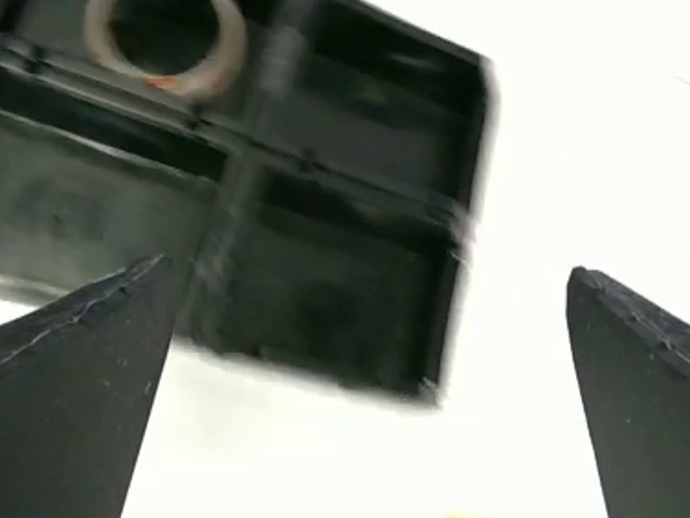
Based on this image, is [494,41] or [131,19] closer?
[131,19]

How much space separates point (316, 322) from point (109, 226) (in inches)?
5.90

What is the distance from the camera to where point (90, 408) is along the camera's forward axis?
0.12 metres

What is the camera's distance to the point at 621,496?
113mm

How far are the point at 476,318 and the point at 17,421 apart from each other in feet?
1.58

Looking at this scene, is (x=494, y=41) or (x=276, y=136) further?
(x=494, y=41)

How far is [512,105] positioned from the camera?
59.6cm

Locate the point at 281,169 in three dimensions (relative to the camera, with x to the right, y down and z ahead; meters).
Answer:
(-0.037, -0.053, 0.431)

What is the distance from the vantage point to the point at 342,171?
0.45m

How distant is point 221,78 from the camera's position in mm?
450

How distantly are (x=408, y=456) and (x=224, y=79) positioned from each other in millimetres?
287

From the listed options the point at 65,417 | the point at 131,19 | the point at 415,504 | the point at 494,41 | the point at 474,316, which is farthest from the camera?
the point at 494,41

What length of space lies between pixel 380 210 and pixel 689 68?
15.33 inches

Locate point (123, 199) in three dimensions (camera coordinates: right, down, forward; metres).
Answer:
(-0.141, -0.039, 0.471)

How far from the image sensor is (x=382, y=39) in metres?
0.49

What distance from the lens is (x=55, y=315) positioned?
11.3 centimetres

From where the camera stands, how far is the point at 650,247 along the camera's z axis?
63.0 cm

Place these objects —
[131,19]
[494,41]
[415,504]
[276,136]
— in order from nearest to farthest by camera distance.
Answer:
[276,136]
[131,19]
[415,504]
[494,41]

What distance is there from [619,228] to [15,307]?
0.47 metres

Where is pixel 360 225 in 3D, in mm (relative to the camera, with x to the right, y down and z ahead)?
(11, -24, 502)

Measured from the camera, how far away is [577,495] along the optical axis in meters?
0.57

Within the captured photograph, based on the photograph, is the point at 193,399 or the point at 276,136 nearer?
the point at 276,136

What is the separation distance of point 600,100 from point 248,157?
367mm
